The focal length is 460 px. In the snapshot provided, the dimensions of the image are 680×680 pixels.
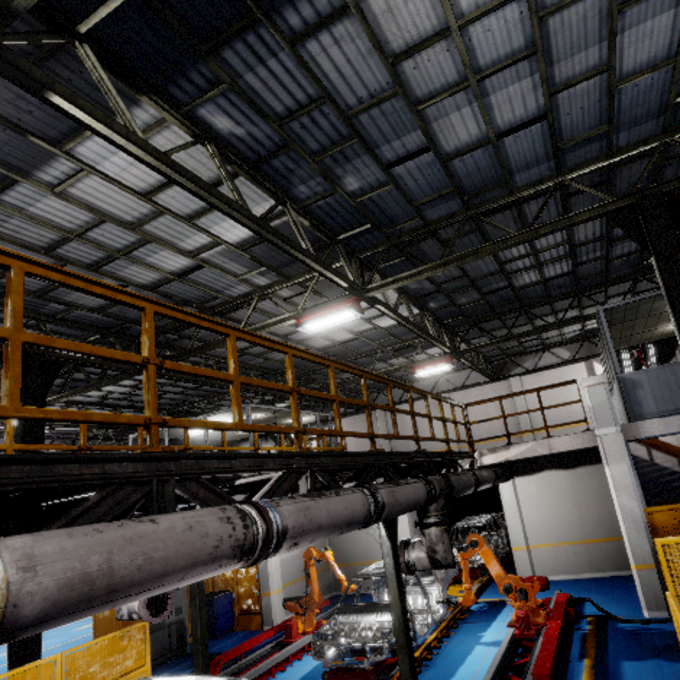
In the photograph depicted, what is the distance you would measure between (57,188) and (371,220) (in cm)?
553

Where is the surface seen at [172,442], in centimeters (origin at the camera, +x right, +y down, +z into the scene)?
(-1166, 731, 3367)

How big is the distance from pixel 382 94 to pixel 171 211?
443 centimetres

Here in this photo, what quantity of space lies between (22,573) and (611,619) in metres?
11.6

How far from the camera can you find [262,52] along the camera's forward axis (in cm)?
626

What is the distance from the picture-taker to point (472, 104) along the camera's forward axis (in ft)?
24.1

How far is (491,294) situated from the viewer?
15010mm

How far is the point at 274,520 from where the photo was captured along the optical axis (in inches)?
151

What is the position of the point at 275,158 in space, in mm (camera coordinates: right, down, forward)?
(-1027, -2998, 8079)

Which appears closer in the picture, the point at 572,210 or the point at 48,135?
the point at 48,135

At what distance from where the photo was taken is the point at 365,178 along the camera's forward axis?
28.8 ft

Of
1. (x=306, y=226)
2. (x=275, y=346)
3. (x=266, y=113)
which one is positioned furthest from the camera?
(x=306, y=226)

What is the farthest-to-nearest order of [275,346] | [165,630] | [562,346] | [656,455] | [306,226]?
1. [562,346]
2. [656,455]
3. [165,630]
4. [306,226]
5. [275,346]

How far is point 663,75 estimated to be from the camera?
7132mm

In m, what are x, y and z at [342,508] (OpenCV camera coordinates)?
(0.04, 1.77, 4.74)

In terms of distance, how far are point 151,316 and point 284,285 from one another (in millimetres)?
8157

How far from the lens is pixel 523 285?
14.6 metres

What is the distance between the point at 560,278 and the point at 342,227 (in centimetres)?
820

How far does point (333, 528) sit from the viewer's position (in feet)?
15.0

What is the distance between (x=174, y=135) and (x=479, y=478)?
861cm

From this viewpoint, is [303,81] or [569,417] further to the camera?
[569,417]

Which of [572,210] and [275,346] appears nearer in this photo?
[275,346]

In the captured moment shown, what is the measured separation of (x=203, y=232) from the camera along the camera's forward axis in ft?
32.0
